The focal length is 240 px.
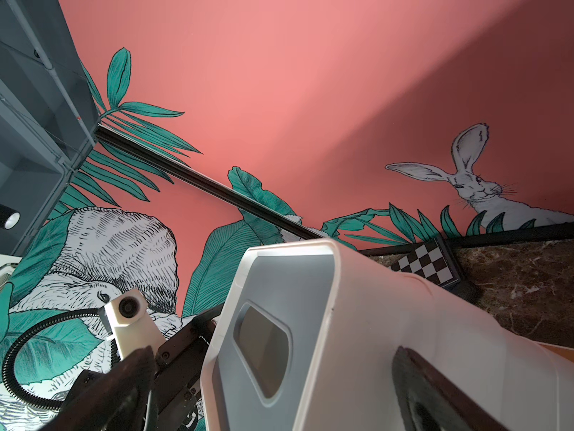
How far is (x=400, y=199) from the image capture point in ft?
1.88

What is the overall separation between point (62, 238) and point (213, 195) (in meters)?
0.42

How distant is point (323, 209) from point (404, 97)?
1.350ft

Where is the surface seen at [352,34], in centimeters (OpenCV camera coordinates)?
(7.9, -20.8, 30.8)

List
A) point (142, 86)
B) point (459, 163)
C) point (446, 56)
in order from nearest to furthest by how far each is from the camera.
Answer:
point (446, 56), point (459, 163), point (142, 86)

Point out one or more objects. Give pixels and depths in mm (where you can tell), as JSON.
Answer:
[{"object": "black-and-white chessboard case", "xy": [424, 265], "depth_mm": 623}, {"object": "grey lid", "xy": [283, 299]}]

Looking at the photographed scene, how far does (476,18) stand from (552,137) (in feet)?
0.65

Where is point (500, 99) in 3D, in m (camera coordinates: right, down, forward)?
(0.263, -0.133, 0.321)

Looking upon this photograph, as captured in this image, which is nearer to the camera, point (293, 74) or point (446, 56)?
point (446, 56)

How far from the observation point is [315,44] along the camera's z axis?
33.4 centimetres

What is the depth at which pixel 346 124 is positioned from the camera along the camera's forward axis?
43.8 cm

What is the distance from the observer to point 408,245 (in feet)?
2.44

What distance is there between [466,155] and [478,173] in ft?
0.17

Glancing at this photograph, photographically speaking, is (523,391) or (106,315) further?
(106,315)

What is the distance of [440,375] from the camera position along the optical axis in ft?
0.26

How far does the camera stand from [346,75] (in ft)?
1.18

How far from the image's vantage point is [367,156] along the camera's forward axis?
49.1 centimetres

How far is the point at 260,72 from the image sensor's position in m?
0.40
